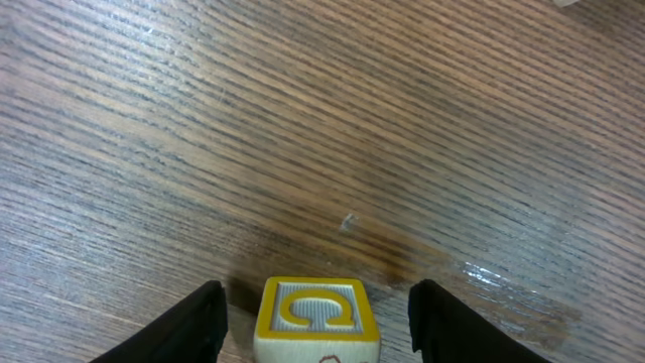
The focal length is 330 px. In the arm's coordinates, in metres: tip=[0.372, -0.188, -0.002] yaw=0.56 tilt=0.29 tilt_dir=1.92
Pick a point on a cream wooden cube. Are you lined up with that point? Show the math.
Cream wooden cube: at (316, 328)
Spot straight below the gripper: (320, 298)
Offset right in the image ≈ -0.002 m
Offset up in the image ≈ 0.001 m
Image right, in the arm's axes = (cos(yaw), sin(yaw)) = (cos(0.56), sin(0.56)) = (0.847, 0.531)
Image up, in the arm's axes = (-sin(yaw), cos(yaw)) = (-0.531, 0.847)
Move = offset right × image right + offset up × image up = -0.002 × (0.847, 0.531) + 0.001 × (-0.531, 0.847) = (-0.002, 0.000) m
New position = tip + move = (0.372, -0.188) + (-0.002, 0.000) = (0.370, -0.188) m
Distance to move = √((-0.002)² + 0.000²) = 0.002 m
Lined up (within 0.02 m)? 0.002 < 0.02, so yes
